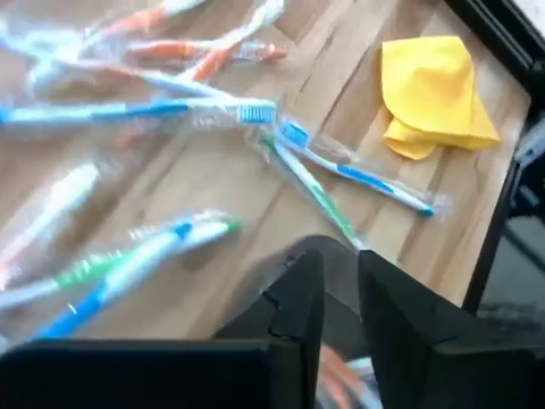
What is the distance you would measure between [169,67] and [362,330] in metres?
0.262

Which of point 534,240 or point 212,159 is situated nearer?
point 212,159

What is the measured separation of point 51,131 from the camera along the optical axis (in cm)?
25.5

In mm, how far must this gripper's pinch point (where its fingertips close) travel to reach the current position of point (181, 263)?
184

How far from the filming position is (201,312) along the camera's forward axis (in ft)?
0.882

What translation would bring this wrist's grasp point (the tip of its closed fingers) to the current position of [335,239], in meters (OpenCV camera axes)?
(0.035, 0.010, 0.211)

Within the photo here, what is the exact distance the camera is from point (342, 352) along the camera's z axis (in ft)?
0.985

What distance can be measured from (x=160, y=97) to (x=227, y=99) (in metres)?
0.047

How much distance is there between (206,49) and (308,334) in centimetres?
27.7

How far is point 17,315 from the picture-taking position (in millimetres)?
223

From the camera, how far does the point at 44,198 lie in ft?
0.809

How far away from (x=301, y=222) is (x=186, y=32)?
6.96 inches

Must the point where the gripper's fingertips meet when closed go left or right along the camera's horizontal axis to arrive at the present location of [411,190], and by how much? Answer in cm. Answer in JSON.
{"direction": "right", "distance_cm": 11.9}

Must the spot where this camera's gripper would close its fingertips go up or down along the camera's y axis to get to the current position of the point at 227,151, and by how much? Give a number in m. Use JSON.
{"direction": "up", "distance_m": 0.062}

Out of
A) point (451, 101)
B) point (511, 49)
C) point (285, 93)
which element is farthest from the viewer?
point (511, 49)

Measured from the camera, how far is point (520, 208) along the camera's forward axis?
0.620 meters

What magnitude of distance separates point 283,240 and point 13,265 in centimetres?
17.6

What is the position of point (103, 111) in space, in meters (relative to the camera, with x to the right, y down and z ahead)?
(-0.112, -0.062, 0.258)

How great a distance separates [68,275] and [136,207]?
0.059 meters

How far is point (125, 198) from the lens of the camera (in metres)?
0.264

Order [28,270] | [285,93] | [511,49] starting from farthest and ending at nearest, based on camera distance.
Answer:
[511,49]
[285,93]
[28,270]

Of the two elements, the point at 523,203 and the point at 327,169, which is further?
the point at 523,203

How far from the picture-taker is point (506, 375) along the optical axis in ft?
0.118

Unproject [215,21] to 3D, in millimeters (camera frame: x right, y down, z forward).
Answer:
(-47, -152, 310)

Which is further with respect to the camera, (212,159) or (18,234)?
(212,159)

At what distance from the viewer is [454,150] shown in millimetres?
390

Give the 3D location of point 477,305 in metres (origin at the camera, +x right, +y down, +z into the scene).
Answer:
(0.214, 0.105, 0.362)
